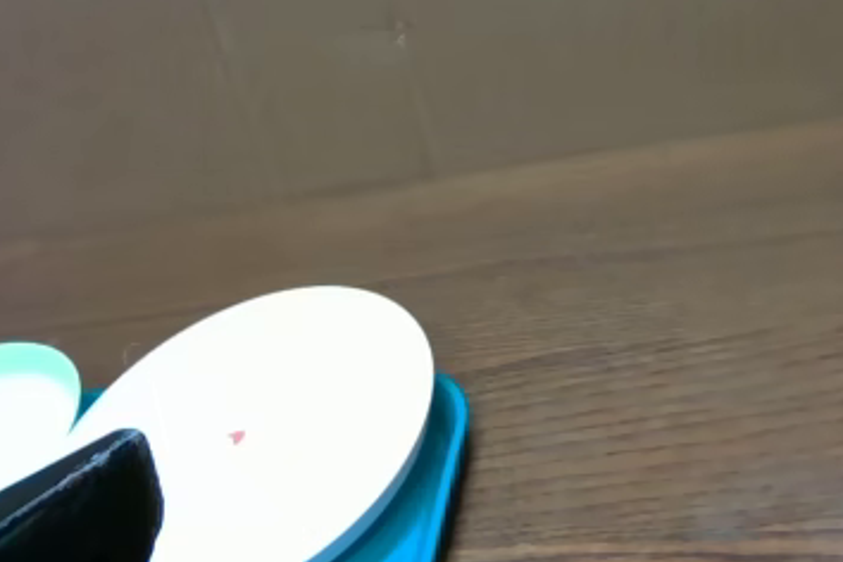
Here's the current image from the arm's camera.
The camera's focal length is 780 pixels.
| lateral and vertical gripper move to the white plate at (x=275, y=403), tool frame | 12.6 cm to the left, 18.6 cm down |
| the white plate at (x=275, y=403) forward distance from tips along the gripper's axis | 23.4 cm |
